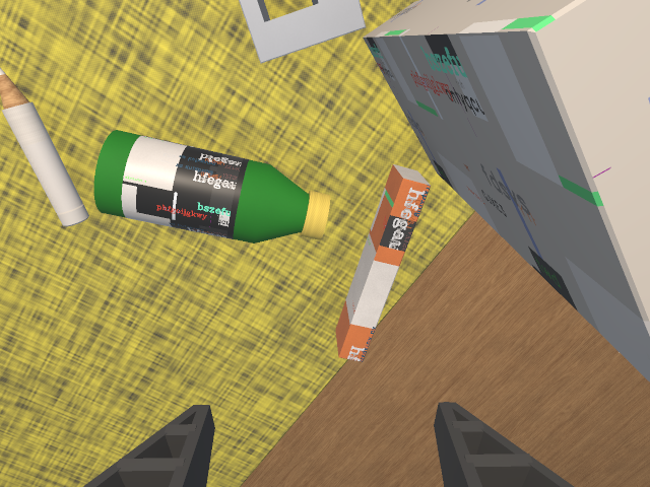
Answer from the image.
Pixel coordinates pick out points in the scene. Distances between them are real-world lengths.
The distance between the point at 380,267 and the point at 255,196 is 4 inches.
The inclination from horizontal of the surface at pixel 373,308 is 0°.
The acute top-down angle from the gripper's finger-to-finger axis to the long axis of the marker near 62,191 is 76°.
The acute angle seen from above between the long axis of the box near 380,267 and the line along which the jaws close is 74°.
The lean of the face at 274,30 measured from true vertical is 90°.
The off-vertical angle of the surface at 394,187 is 1°.
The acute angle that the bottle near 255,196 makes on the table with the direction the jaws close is 14°.
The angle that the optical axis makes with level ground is 66°.
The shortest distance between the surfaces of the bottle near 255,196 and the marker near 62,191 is 1 inch.
